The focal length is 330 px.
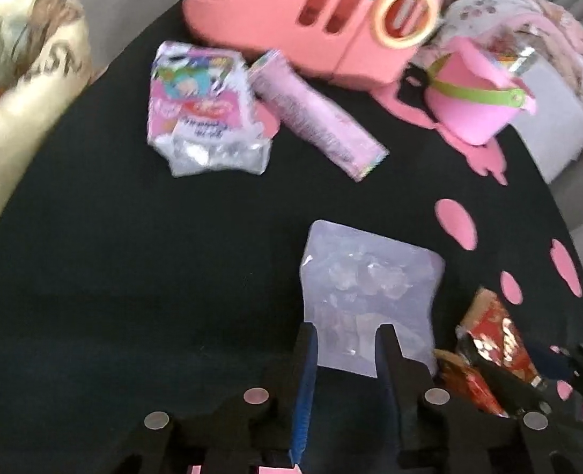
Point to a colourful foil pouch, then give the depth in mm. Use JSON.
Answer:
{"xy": [203, 111], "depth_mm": 180}

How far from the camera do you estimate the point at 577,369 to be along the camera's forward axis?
13.6 cm

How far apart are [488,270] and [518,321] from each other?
4.7 centimetres

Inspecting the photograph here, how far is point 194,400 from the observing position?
11.0cm

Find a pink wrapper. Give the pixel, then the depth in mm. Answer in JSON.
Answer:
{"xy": [316, 117], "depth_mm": 203}

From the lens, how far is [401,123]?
27.0 cm

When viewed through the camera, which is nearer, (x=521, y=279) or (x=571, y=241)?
(x=521, y=279)

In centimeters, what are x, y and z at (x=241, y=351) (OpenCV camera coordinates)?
(-2.1, 4.6, 12.7)

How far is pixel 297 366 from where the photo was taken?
9.3 cm

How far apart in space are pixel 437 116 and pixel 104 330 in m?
0.336

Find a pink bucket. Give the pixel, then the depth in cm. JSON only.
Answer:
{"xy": [471, 101], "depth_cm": 26.3}

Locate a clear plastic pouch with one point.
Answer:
[369, 289]

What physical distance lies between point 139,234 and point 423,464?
136mm

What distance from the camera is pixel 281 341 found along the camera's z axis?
0.444ft

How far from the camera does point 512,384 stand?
0.127 meters

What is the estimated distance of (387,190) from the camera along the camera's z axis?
0.210 m

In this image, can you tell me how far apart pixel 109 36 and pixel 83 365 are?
2.205ft

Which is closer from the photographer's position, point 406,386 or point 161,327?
point 406,386

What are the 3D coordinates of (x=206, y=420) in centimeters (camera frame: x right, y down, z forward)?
(-2.4, 4.6, 7.4)

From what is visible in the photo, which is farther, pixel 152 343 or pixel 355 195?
pixel 355 195

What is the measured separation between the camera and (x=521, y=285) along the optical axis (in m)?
0.218
